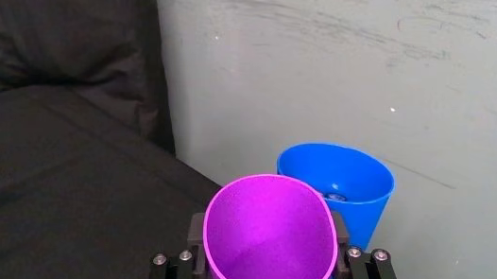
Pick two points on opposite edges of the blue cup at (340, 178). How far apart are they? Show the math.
Actual size ~ 7.6 cm
Edges: (304, 143), (379, 216)
Size in pixels = sqrt((379 - 304)**2 + (216 - 143)**2) = 105 px
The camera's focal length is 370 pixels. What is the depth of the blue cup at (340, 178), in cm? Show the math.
Distance from the camera = focal length * actual size / size in pixels = 370 * 7.6 / 105 = 26.8 cm
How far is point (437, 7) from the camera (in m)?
0.47
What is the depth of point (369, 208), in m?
0.23
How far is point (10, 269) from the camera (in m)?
0.36
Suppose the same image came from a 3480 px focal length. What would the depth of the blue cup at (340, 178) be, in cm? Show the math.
Distance from the camera = focal length * actual size / size in pixels = 3480 * 7.6 / 105 = 251.9 cm
